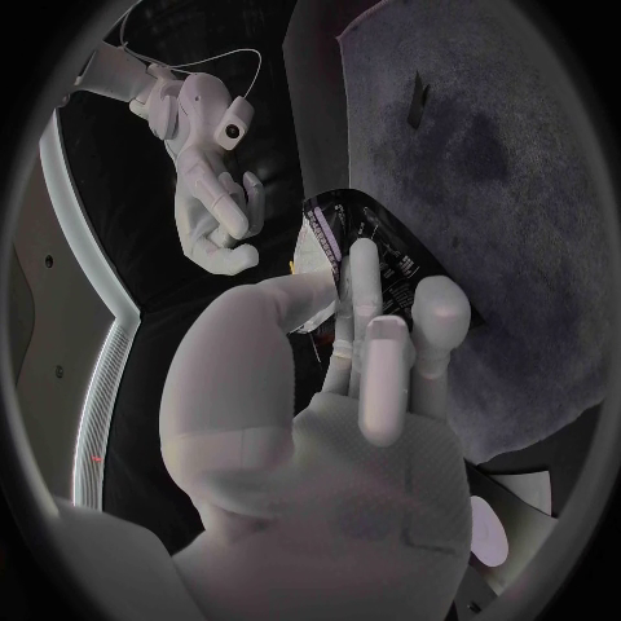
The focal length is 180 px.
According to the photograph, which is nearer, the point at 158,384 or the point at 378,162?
the point at 378,162

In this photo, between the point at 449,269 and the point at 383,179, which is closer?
the point at 449,269

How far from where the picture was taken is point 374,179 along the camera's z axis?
17.6 cm

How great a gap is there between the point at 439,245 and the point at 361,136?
14.2 centimetres

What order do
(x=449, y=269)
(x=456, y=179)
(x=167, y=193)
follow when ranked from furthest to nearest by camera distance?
1. (x=167, y=193)
2. (x=449, y=269)
3. (x=456, y=179)

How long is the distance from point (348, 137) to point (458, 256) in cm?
19.3

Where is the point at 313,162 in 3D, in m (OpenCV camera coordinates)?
(0.003, -0.300, 0.384)

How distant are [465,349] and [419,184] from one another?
0.117 meters

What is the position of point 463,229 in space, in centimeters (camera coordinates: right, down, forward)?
(10.5, -4.5, 9.0)

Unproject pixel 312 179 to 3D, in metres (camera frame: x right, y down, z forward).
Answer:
(0.000, -0.295, 0.439)

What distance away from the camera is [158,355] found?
2.800 feet

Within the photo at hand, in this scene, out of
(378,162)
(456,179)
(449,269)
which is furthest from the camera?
(378,162)

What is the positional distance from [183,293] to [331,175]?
124.1 cm

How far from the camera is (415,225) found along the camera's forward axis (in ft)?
0.453

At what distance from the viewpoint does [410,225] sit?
5.72 inches

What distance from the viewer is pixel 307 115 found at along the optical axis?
0.313 meters

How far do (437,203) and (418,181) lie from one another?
2.5cm

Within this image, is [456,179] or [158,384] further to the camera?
[158,384]

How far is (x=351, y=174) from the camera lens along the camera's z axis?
0.225 m

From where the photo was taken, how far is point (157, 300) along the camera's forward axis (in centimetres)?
102.0

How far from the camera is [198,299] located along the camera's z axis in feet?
3.508

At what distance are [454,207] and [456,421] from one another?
157 millimetres

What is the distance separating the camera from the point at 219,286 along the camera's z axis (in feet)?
3.660
